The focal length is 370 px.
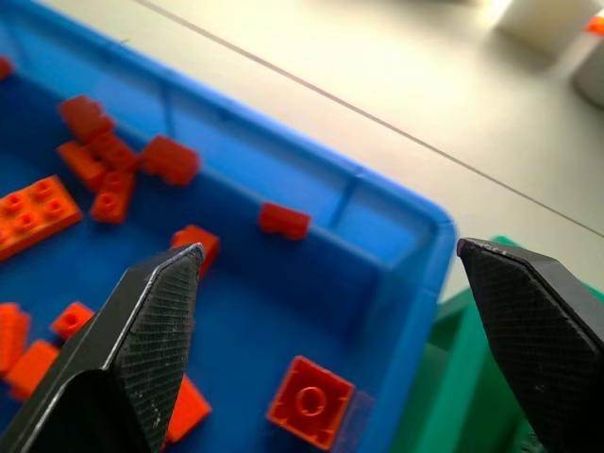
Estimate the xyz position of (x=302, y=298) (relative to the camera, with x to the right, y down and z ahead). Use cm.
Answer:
(0.3, 4.0, 20.9)

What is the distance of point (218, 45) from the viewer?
0.295 m

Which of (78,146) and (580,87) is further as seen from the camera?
(580,87)

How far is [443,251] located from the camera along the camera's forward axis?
17.2 centimetres

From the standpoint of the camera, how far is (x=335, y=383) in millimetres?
165

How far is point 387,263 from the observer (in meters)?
0.224

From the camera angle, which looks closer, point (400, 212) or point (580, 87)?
point (400, 212)

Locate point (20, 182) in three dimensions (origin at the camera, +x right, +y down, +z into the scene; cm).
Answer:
(-16.2, -2.6, 21.5)

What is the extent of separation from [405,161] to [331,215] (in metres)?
0.089

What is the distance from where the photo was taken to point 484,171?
281 mm

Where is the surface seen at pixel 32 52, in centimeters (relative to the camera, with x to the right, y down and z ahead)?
(-16.2, -10.7, 22.5)

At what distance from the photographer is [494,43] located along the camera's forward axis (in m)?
0.361

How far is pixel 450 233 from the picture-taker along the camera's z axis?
0.177 m

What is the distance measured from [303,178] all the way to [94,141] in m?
0.129

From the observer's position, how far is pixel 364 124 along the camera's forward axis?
28.0 centimetres

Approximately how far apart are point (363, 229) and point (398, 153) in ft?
0.289

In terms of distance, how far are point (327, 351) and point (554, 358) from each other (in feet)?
0.459

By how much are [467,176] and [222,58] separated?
0.207 meters

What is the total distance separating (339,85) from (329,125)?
4.9 cm

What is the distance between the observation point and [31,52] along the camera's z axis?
0.225 m
